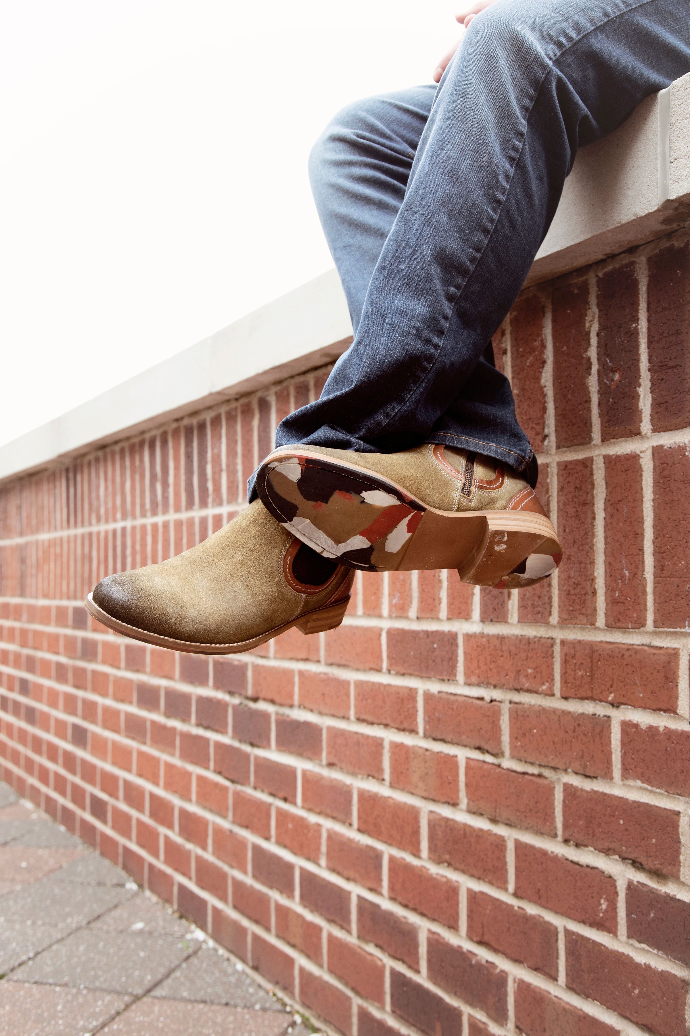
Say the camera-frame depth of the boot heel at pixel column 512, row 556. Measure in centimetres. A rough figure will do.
About 84 centimetres
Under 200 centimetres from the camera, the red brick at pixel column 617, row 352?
Yes
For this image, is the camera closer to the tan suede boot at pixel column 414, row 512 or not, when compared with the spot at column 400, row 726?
Yes
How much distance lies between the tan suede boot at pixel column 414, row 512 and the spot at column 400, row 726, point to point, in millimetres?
About 573 millimetres
